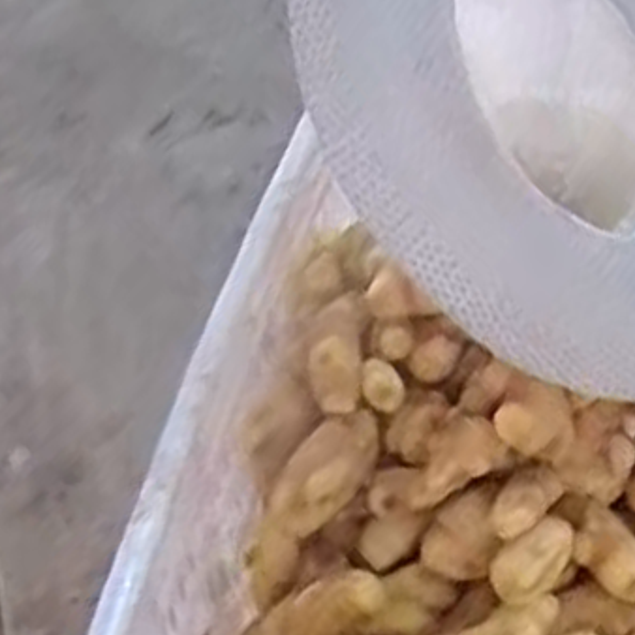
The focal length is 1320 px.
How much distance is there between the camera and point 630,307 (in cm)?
64.1

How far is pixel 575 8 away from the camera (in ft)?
2.485

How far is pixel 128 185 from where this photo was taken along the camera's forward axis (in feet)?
4.237

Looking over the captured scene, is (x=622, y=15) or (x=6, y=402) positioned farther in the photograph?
(x=6, y=402)

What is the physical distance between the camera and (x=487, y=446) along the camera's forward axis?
0.652 m

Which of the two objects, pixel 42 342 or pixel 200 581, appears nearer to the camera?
pixel 200 581

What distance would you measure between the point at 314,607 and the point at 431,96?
0.255 m

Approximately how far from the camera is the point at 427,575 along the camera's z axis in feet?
2.220

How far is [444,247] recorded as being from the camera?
0.605 meters

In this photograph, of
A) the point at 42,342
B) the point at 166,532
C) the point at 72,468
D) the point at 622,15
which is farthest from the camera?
the point at 42,342

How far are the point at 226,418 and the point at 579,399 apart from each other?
182mm

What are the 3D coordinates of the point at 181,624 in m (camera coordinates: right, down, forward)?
(-0.066, 0.147, 0.623)

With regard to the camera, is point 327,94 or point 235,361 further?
point 235,361

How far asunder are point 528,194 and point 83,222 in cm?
68.1

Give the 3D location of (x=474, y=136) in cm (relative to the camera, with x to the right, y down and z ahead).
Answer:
(7.3, -8.3, 62.1)

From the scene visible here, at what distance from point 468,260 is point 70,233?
67.4cm

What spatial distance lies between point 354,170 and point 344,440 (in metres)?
0.159

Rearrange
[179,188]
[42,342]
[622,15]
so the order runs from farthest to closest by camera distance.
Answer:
1. [179,188]
2. [42,342]
3. [622,15]

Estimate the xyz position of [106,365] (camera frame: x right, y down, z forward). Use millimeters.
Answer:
(-178, 41, 1121)

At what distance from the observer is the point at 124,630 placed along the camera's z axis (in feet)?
1.770

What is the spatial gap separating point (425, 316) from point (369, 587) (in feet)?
0.508

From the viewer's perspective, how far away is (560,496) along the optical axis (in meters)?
0.663

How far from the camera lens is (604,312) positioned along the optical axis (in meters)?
0.634
